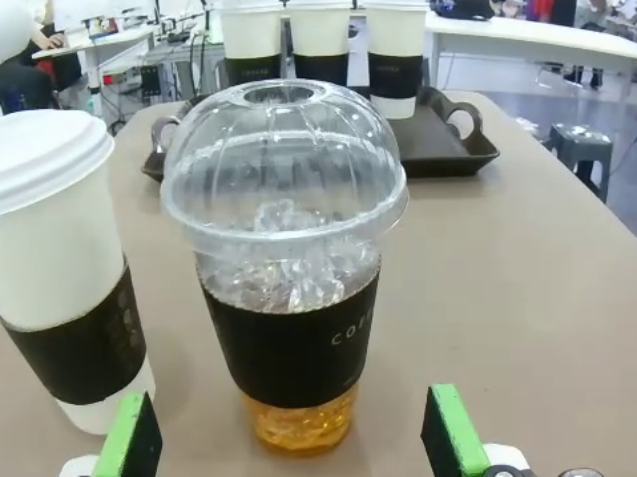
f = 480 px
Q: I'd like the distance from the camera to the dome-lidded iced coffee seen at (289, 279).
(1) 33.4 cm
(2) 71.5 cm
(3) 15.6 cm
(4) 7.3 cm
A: (3) 15.6 cm
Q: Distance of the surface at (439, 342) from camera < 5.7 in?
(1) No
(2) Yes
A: (1) No
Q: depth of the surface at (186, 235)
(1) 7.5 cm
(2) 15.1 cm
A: (2) 15.1 cm
